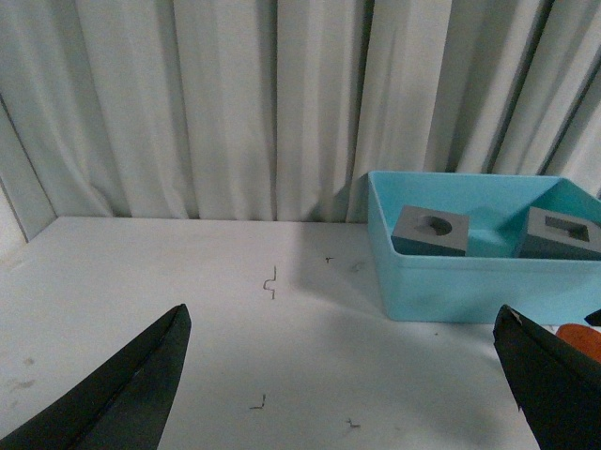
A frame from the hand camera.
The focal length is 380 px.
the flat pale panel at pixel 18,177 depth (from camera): 57.4 cm
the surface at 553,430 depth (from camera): 8.0 cm
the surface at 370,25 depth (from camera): 49.1 cm
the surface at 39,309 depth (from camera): 47.1 cm
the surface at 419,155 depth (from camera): 57.9 cm
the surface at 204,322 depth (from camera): 45.4 cm
